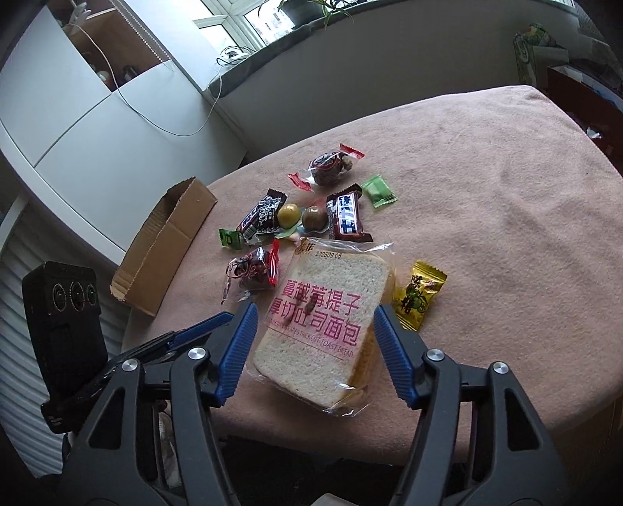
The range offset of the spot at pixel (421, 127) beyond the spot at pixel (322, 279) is 104 millimetres.
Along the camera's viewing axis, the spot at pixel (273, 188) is 339 millimetres out.
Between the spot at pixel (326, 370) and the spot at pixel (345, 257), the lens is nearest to the spot at pixel (326, 370).
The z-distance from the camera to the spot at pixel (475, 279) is 138 millimetres.
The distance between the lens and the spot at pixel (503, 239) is 139 millimetres.
